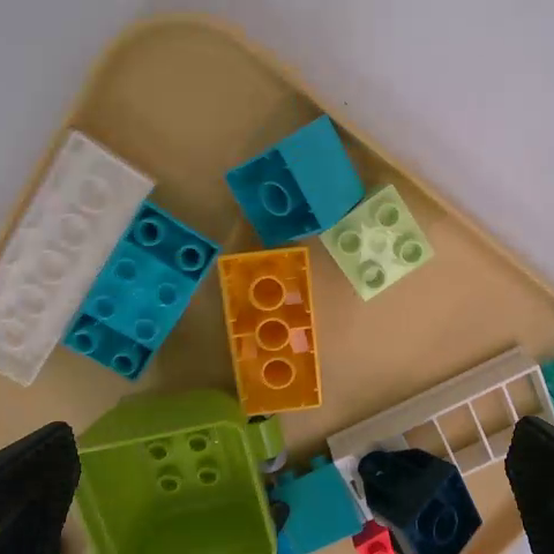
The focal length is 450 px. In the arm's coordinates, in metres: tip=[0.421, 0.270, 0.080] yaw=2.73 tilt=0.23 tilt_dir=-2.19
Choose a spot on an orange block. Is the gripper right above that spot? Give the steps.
Orange block: pixel (270, 330)
Going straight down, the gripper lands at: (284, 326)
Error right in the picture: about -0.005 m
Error up in the picture: about -0.002 m
Picture right, in the arm's axes = (cos(yaw), sin(yaw)) = (cos(2.73), sin(2.73)) = (-0.916, 0.400)
Picture up, in the arm's axes = (-sin(yaw), cos(yaw)) = (-0.400, -0.916)
Move = error right * picture right + error up * picture up = -0.005 * (-0.916, 0.400) + (-0.002) * (-0.400, -0.916) = (0.005, 0.000) m
New position = tip + move = (0.421, 0.270) + (0.005, 0.000) = (0.426, 0.270) m
Distance to move = sqrt(0.005^2 + 0.000^2) = 0.005 m
Lined up (within 0.02 m)? 0.005 < 0.02, so yes
